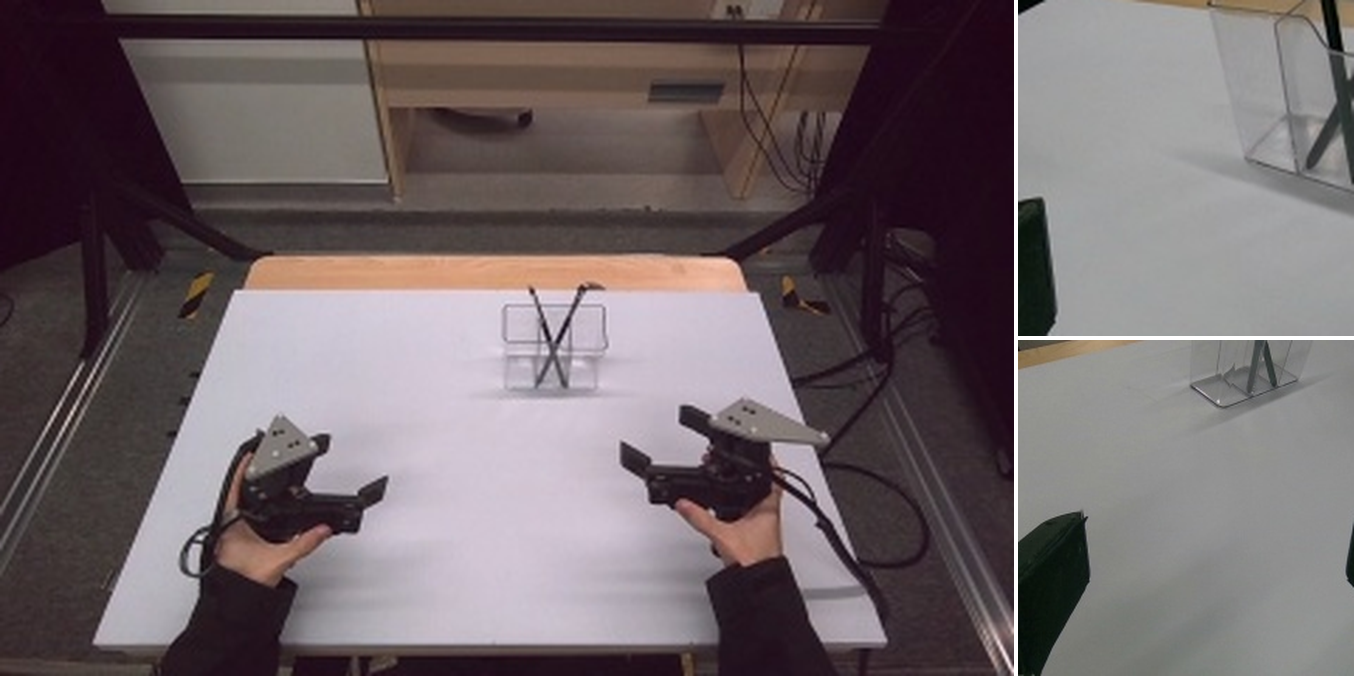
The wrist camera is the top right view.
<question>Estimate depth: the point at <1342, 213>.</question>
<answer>About 0.277 m.</answer>
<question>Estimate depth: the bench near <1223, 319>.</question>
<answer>About 0.245 m.</answer>
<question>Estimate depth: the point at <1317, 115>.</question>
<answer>About 0.267 m.</answer>
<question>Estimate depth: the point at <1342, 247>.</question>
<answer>About 0.259 m.</answer>
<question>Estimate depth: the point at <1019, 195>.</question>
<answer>About 0.364 m.</answer>
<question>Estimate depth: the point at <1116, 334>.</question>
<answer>About 0.255 m.</answer>
